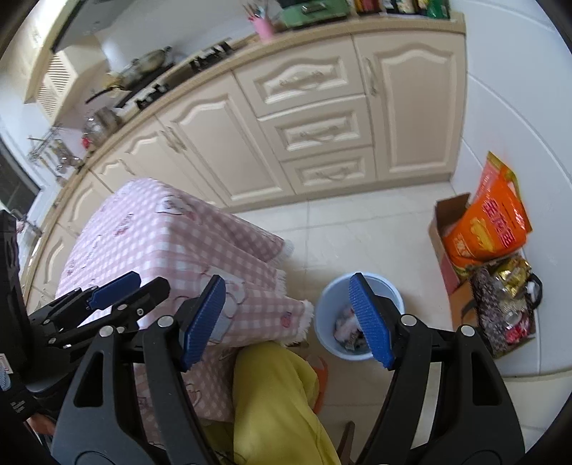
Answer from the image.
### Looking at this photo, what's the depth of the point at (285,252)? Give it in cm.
53.8 cm

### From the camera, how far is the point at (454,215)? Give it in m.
0.714 m

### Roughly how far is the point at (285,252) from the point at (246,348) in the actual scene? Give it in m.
0.252 m

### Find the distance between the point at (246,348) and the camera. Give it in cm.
35.4 cm

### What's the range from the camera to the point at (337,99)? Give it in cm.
66.6 cm

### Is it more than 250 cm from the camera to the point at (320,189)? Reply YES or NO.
NO

